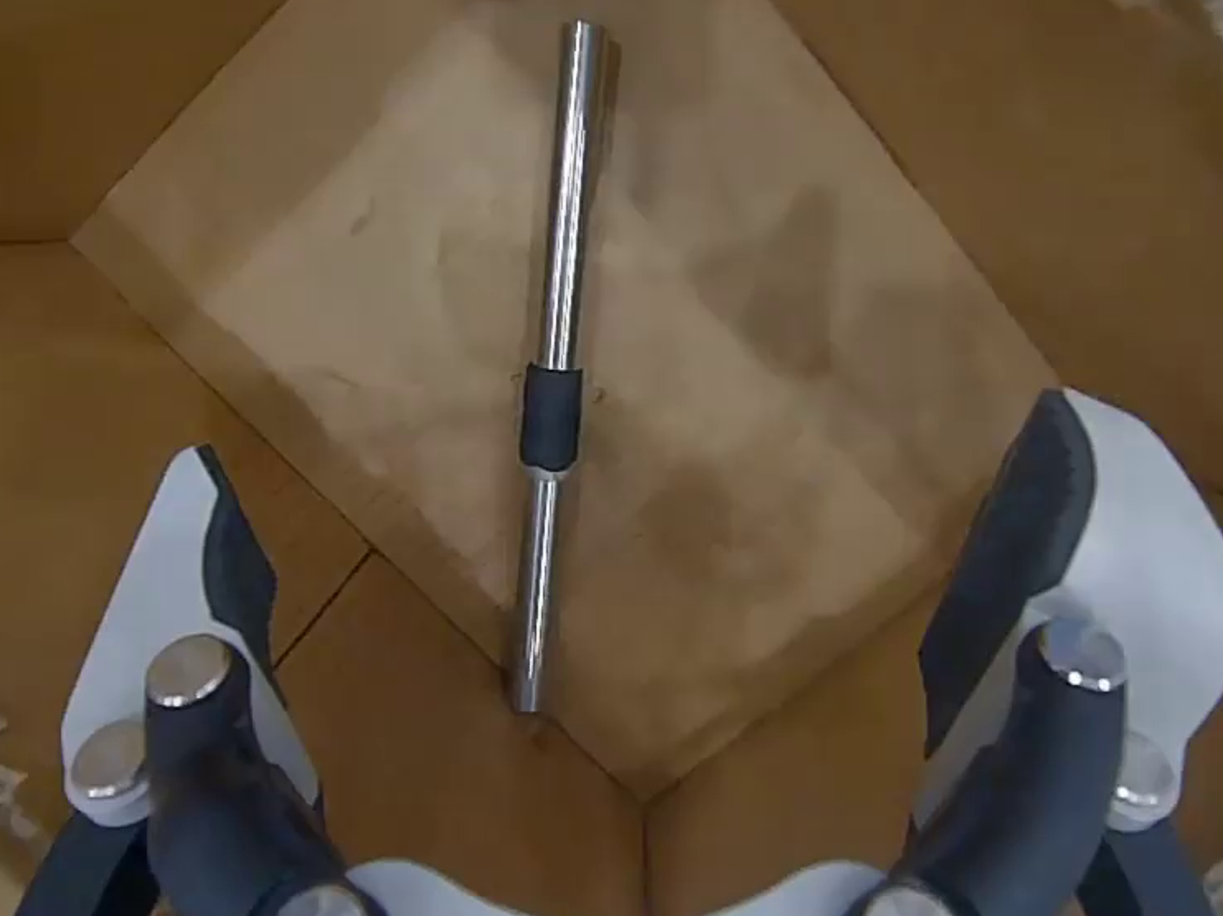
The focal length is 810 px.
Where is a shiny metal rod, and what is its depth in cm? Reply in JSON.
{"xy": [583, 56], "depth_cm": 23.3}
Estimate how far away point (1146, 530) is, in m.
0.082
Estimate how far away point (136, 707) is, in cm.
8.3
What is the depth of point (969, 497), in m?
0.276
